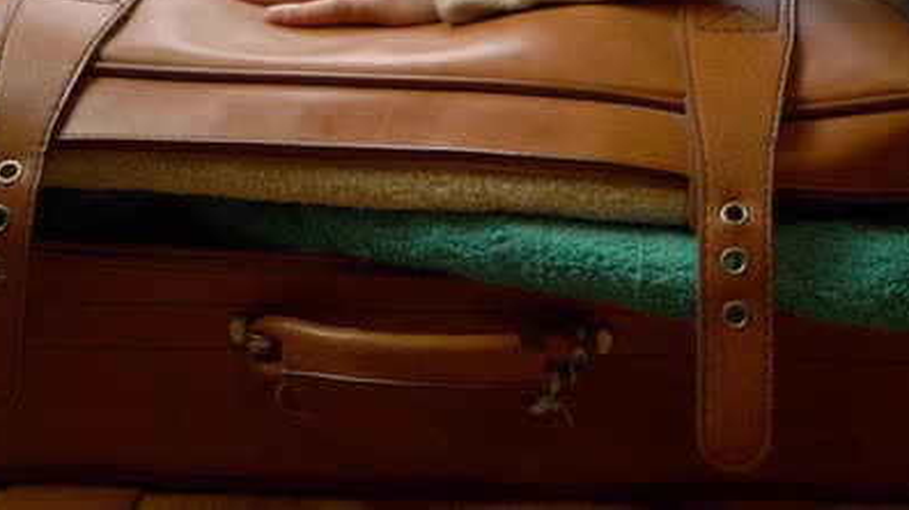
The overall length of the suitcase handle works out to 19.8 cm.
